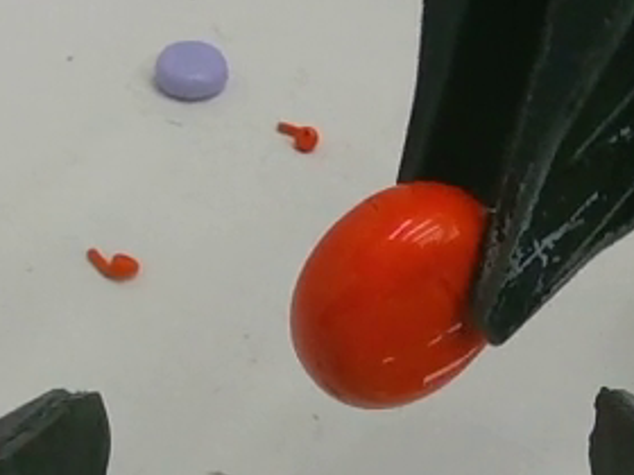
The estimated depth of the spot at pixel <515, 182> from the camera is 16.2cm.
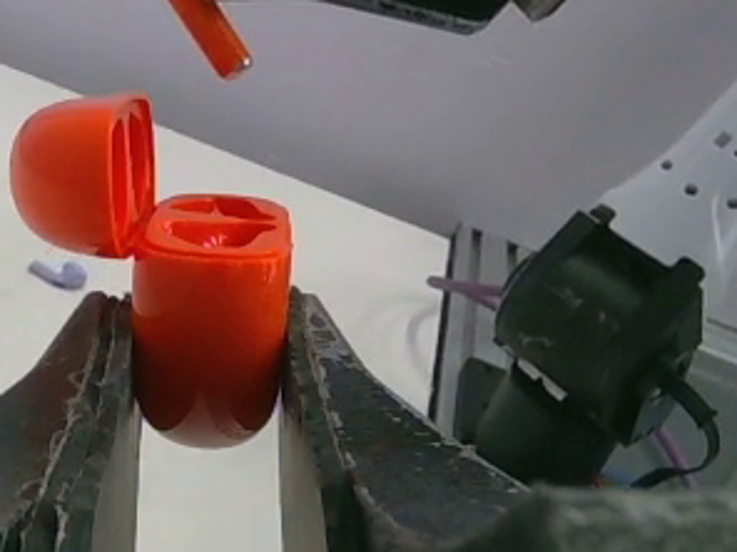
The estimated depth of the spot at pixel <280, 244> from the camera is 12.4cm.
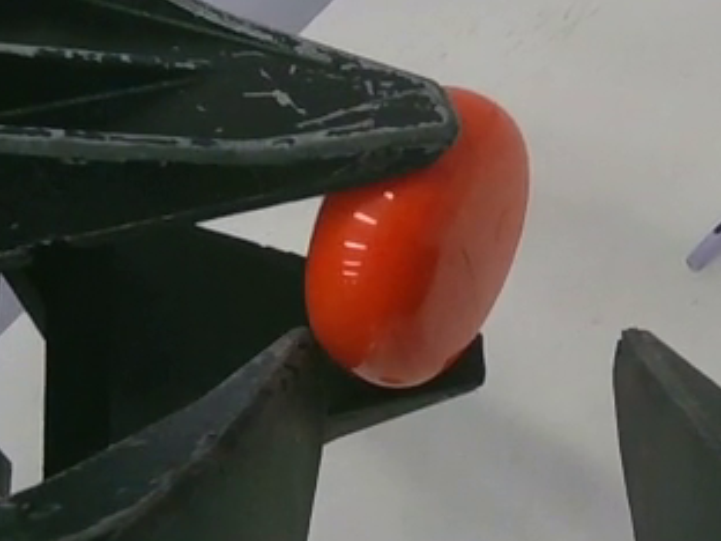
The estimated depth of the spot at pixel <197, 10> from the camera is 13.8cm.
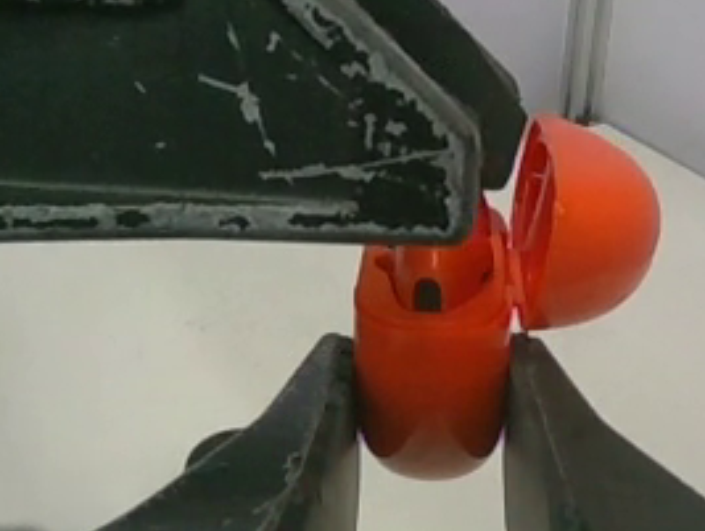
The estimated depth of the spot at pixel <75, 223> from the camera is 10.3cm.
